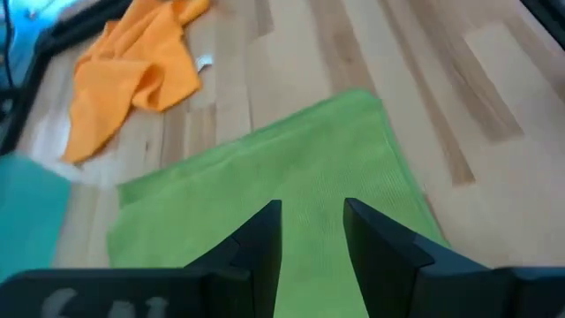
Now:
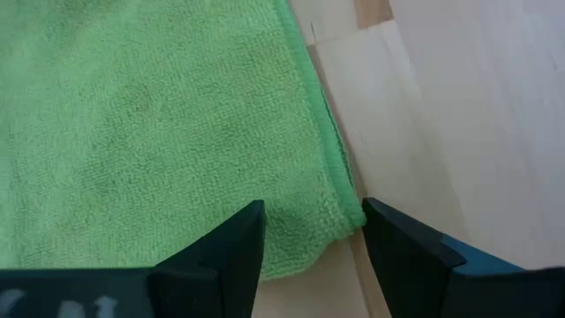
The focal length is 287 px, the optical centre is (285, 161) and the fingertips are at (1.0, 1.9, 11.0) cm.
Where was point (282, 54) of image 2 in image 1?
[409, 200]
